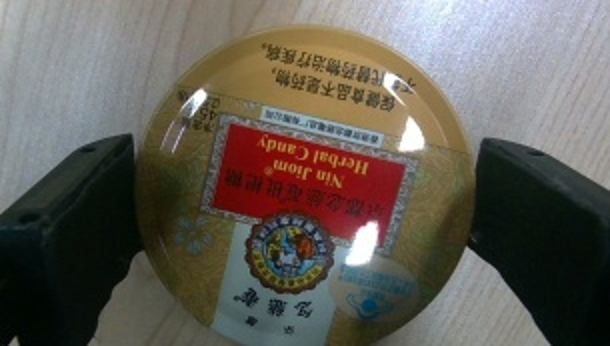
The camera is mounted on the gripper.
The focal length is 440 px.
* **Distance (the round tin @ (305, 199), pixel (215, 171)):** 1.8 cm
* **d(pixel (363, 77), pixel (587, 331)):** 5.3 cm
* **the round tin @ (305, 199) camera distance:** 8.2 cm
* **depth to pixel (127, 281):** 11.5 cm
